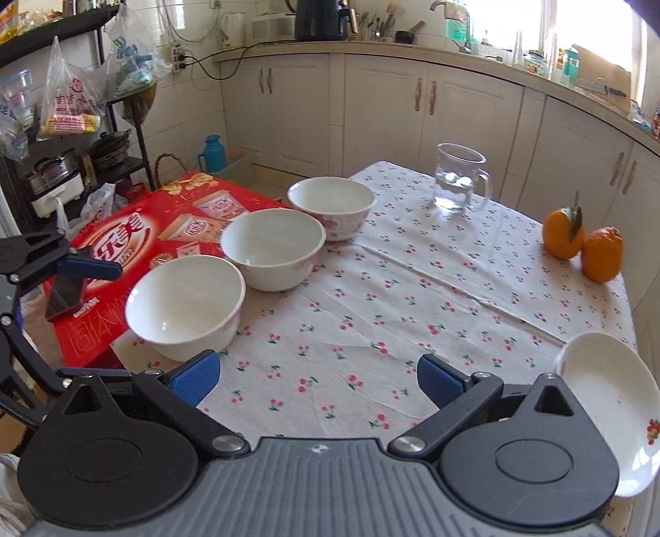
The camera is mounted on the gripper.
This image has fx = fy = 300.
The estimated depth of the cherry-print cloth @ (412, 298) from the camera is 327 millimeters.
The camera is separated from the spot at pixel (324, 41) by 1039 millimeters.
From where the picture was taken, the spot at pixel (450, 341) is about 283 millimeters away.
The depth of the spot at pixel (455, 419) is 66 millimeters.
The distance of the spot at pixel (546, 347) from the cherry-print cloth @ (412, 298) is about 173 millimeters.
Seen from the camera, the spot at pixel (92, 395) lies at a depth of 68 millimeters.
